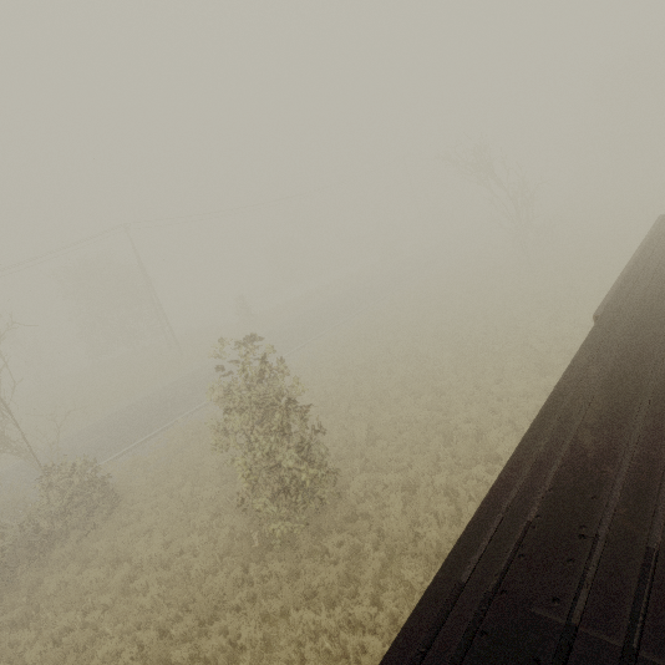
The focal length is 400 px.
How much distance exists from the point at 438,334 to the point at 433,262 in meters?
19.8

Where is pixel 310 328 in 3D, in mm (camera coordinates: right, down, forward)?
(-1700, -399, 30547)

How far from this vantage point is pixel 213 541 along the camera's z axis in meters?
12.4

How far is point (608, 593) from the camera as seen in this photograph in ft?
8.79

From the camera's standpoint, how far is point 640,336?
5487mm

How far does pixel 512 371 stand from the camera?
1631 cm

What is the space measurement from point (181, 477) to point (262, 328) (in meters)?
21.6

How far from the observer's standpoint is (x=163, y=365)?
33.3 m

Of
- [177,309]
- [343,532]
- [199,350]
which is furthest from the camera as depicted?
[177,309]

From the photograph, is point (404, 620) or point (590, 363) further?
point (404, 620)

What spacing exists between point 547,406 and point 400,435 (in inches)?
390

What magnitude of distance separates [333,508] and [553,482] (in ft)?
31.2

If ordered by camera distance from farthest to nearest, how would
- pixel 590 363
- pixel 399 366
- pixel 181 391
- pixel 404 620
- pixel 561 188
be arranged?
1. pixel 561 188
2. pixel 181 391
3. pixel 399 366
4. pixel 404 620
5. pixel 590 363

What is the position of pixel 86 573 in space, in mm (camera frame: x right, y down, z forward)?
(-7411, 7213, 12280)

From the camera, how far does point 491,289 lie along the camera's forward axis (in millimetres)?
26182

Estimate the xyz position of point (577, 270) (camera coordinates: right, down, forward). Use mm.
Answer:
(15020, -3844, 24578)

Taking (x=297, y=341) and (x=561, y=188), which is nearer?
(x=297, y=341)

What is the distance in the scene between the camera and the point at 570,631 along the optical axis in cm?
254

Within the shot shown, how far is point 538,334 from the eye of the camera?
18.1 metres

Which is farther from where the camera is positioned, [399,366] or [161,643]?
[399,366]
